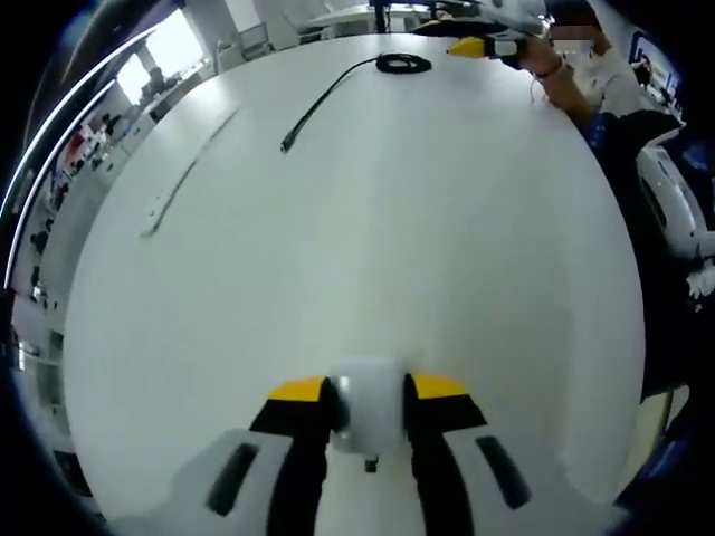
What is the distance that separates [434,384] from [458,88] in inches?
13.99

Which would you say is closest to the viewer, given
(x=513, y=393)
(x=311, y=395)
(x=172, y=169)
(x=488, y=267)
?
(x=311, y=395)

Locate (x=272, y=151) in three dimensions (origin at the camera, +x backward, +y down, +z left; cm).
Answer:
(-22.8, -13.0, 10.2)

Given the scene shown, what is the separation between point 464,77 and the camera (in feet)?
0.854

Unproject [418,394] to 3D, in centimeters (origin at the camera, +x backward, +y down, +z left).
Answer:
(-8.2, 5.0, -2.2)

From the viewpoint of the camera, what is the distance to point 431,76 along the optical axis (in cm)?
26.5

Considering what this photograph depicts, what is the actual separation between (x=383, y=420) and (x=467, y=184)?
0.579ft

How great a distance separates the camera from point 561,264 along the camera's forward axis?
134mm

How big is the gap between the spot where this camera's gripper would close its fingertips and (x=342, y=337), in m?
0.021

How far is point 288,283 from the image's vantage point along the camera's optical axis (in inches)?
6.32

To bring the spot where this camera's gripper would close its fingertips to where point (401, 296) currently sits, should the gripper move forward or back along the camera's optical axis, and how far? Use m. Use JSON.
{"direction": "forward", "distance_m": 0.021}

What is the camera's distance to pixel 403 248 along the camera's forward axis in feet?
0.518

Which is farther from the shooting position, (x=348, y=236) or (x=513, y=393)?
(x=348, y=236)

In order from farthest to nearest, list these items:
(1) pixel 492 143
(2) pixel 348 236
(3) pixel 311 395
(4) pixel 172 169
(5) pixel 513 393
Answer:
(4) pixel 172 169
(1) pixel 492 143
(2) pixel 348 236
(5) pixel 513 393
(3) pixel 311 395

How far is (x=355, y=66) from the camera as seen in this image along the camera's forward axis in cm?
29.1

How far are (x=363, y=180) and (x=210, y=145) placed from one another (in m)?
0.279

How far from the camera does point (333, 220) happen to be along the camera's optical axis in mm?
176

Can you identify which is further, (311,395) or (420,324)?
(420,324)

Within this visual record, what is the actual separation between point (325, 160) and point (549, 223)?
0.208m

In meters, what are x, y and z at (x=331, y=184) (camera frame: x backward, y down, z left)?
(-0.191, -0.070, 0.027)

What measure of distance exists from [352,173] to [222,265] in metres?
0.137

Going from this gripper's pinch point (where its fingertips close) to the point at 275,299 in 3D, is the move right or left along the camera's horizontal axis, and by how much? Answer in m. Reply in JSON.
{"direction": "left", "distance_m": 0.059}

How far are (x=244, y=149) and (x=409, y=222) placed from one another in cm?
23.1

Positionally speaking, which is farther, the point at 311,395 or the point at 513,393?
the point at 513,393

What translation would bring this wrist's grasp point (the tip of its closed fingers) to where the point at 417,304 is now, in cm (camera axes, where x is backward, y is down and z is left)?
(-1.8, -2.8, -3.6)

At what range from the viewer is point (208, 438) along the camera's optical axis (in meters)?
0.119

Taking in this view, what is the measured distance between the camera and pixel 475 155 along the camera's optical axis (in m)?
0.185
